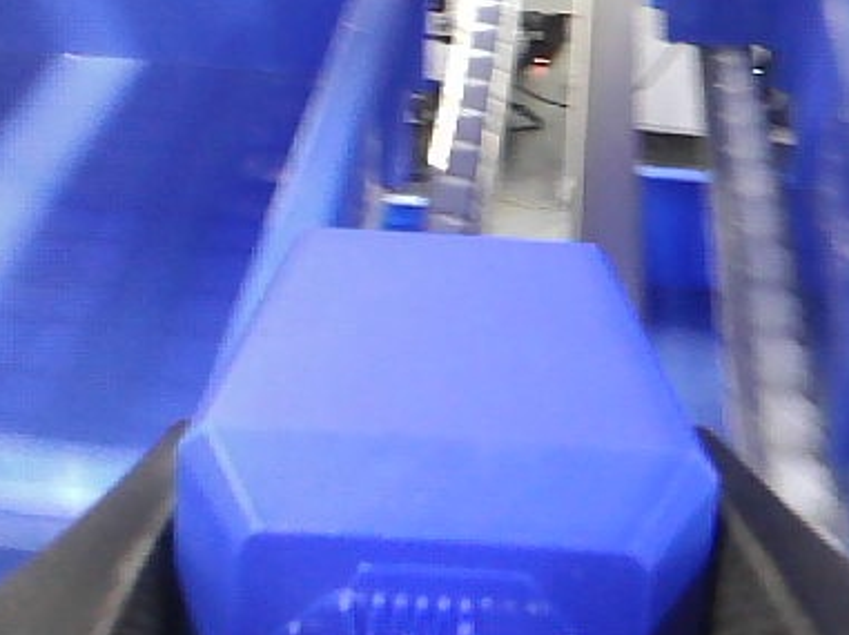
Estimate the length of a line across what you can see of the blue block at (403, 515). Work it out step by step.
Real size ≈ 4.4 cm
Opposite edges: (179, 515), (714, 515)
Size in pixels = 714 - 179 = 535 px
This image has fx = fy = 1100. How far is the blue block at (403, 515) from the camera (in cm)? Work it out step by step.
Distance from the camera = focal length × real size / size in pixels = 1100 × 4.4 / 535 = 9.0 cm
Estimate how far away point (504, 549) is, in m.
0.082
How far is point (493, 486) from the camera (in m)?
0.087
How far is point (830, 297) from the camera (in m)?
0.525
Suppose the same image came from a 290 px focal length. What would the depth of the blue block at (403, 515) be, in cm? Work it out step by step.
Distance from the camera = focal length × real size / size in pixels = 290 × 4.4 / 535 = 2.4 cm
